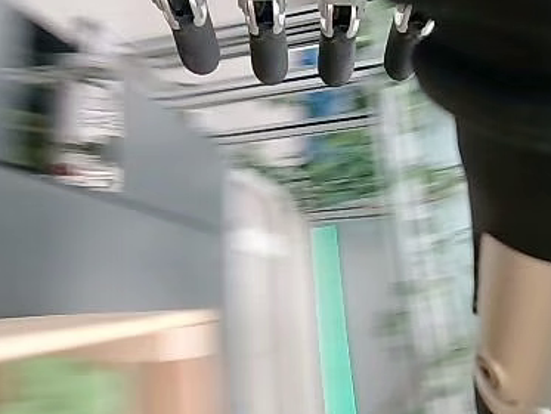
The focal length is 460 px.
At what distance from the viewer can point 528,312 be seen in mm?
86

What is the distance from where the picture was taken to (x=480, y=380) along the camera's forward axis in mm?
115

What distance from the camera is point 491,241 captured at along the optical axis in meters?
0.08

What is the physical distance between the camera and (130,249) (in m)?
0.61

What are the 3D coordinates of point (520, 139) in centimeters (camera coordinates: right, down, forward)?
(3.4, -0.9, 6.1)

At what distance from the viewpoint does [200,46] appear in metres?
0.18

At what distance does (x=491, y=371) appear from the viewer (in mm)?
108

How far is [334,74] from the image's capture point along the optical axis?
20.0cm

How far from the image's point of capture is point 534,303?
0.273ft

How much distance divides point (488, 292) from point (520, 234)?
0.072ft

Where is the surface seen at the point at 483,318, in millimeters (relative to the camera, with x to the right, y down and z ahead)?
(47, 25, 99)

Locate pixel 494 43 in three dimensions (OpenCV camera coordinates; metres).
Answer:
(0.029, -0.021, 0.058)

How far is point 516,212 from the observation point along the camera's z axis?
72 millimetres
